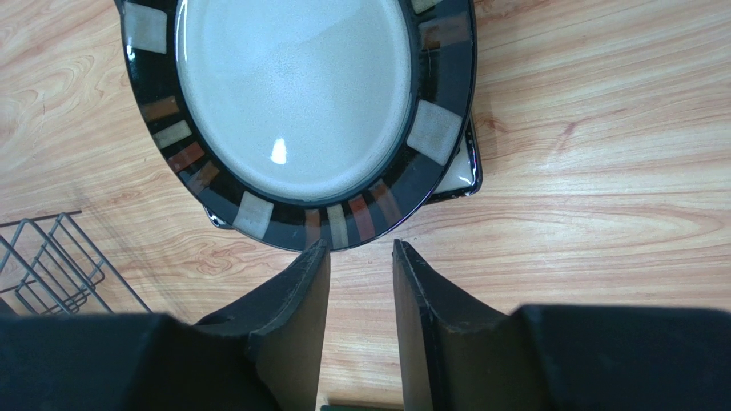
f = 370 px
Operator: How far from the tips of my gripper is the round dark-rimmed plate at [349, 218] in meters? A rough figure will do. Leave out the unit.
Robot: 0.08
